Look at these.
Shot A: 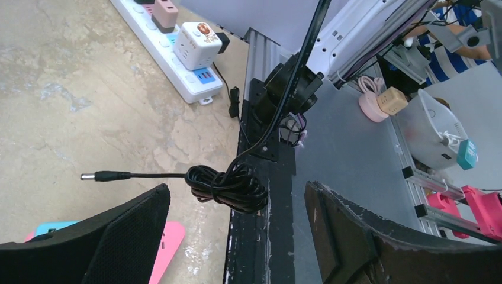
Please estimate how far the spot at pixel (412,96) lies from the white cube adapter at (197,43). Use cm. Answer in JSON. {"estimate_cm": 110.0}
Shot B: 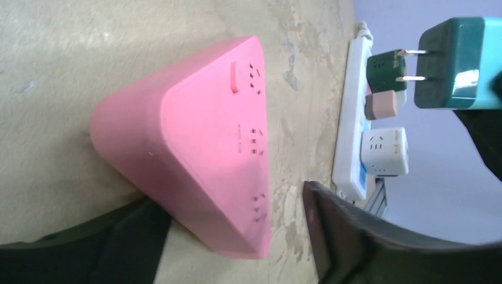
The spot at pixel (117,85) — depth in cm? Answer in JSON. {"estimate_cm": 12.9}
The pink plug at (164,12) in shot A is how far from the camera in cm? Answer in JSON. {"estimate_cm": 44.8}
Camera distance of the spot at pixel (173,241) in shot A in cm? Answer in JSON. {"estimate_cm": 29.4}
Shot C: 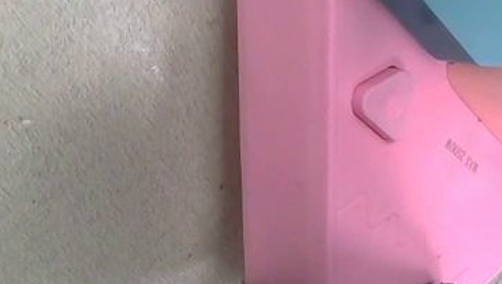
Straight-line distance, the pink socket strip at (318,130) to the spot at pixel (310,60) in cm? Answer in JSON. {"estimate_cm": 1.3}
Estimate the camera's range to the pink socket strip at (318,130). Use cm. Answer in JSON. {"estimate_cm": 11.5}
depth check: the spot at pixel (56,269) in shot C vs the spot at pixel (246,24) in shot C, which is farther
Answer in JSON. {"estimate": "spot at pixel (56,269) in shot C"}
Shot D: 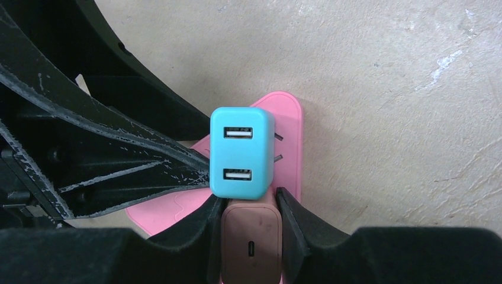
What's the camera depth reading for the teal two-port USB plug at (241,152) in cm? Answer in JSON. {"estimate_cm": 11.0}
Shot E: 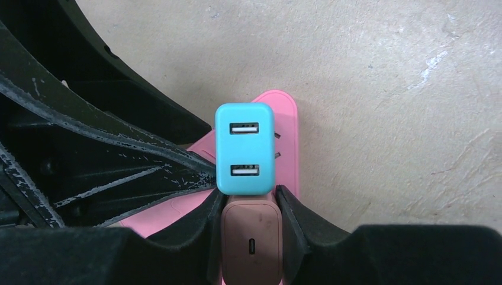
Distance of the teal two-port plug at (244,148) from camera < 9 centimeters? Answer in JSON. {"estimate": false}
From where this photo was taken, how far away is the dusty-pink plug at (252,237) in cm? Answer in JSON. {"estimate_cm": 11.3}
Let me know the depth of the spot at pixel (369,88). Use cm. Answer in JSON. {"estimate_cm": 16.9}
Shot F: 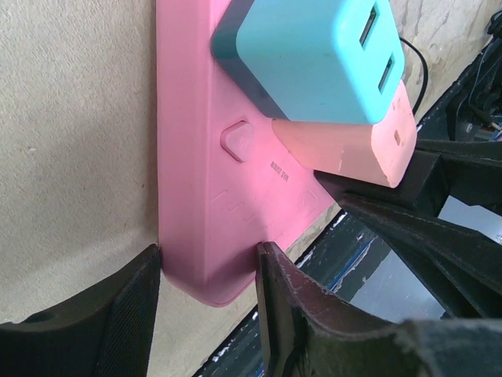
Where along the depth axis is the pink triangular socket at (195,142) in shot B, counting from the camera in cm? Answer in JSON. {"estimate_cm": 9.7}
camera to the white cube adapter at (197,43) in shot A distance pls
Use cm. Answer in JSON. {"estimate_cm": 41.4}
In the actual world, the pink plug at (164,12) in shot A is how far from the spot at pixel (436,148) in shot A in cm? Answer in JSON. {"estimate_cm": 108.3}
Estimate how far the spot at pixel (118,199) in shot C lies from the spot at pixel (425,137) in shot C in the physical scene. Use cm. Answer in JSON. {"estimate_cm": 7.2}
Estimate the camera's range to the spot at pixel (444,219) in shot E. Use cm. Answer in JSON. {"estimate_cm": 16.2}
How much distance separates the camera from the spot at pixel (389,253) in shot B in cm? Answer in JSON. {"estimate_cm": 6.5}
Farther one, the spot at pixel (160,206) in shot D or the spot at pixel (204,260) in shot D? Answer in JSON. {"estimate": "spot at pixel (160,206) in shot D"}
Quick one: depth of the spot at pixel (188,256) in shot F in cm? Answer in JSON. {"estimate_cm": 12.7}
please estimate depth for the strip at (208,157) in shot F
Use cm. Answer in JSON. {"estimate_cm": 11.5}
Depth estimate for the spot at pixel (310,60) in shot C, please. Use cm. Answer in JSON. {"estimate_cm": 11.4}
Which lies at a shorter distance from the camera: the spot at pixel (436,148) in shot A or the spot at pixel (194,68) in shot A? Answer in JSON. {"estimate": "spot at pixel (194,68) in shot A"}
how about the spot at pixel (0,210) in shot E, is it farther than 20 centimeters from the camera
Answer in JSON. {"estimate": false}
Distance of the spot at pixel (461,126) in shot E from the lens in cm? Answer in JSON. {"estimate_cm": 15.7}
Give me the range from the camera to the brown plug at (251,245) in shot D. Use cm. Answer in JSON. {"estimate_cm": 11.4}
